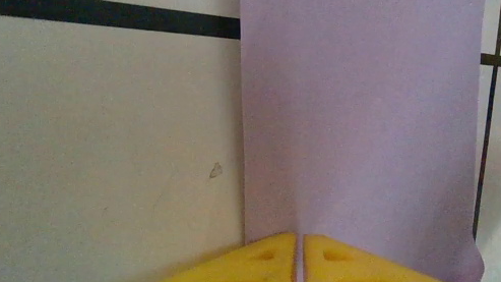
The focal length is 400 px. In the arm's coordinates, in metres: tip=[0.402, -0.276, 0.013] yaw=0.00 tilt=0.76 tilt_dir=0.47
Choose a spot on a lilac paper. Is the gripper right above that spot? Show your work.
Lilac paper: at (360, 45)
Where the gripper would land: (292, 250)
Error right in the image ~ 0.019 m
Error up in the image ~ 0.048 m
Image right, in the arm's axes = (cos(yaw), sin(yaw)) = (cos(0.00), sin(0.00)) = (1.000, 0.000)
Image up, in the arm's axes = (-sin(yaw), cos(yaw)) = (0.000, 1.000)
Move = error right * image right + error up * image up = 0.019 * (1.000, 0.000) + 0.048 * (0.000, 1.000) = (0.019, 0.048) m
Goal = tip + move = (0.402, -0.276) + (0.019, 0.048) = (0.421, -0.228) m
Distance to move = sqrt(0.019**2 + 0.048**2) = 0.052 m
Lined up (within 0.02 m)? 0.052 >= 0.02, so no
